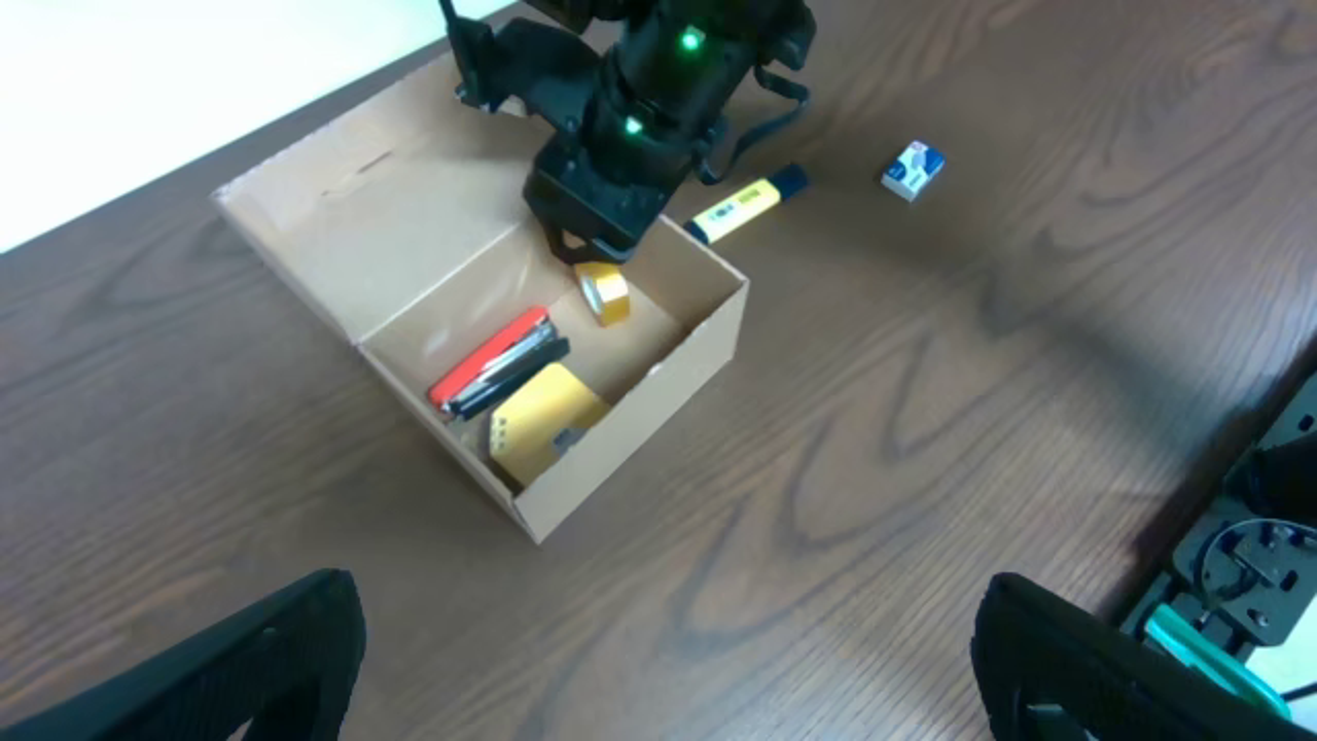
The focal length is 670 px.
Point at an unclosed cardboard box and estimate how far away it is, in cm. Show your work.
Location: (381, 215)
Endpoints: (352, 110), (656, 426)
Size in the image = √((656 - 352)² + (426 - 110)²) = 438 px
Physical size ≈ 29.1 cm
Distance = focal length × physical size / size in the image = 670 × 29.1 / 438 = 44.5 cm
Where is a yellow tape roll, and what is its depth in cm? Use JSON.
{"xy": [606, 297], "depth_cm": 47.4}
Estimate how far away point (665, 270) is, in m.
0.46
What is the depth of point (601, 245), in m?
0.35
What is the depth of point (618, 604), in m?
0.41
